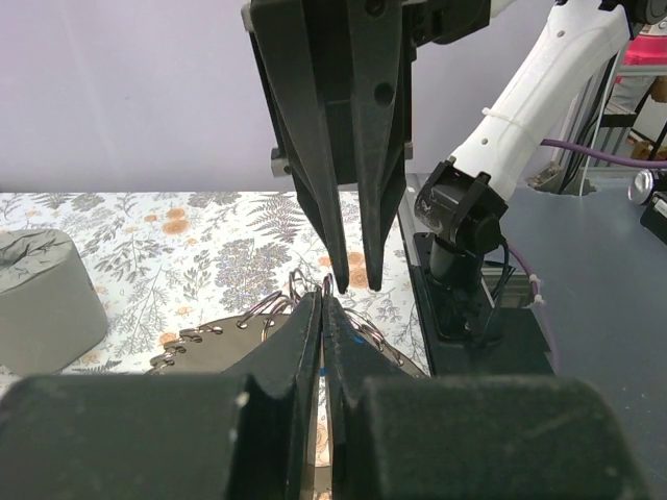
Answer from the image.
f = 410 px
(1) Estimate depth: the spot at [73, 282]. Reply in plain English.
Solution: The spot at [73, 282] is at a depth of 16 inches.
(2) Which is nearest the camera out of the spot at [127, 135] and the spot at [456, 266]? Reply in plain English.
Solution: Of the spot at [456, 266] and the spot at [127, 135], the one nearer the lens is the spot at [456, 266].
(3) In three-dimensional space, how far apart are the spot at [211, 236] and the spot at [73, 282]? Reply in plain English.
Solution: The segment joining the spot at [211, 236] and the spot at [73, 282] has a length of 9 inches.
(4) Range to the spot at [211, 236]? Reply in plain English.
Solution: The range from the camera to the spot at [211, 236] is 24 inches.
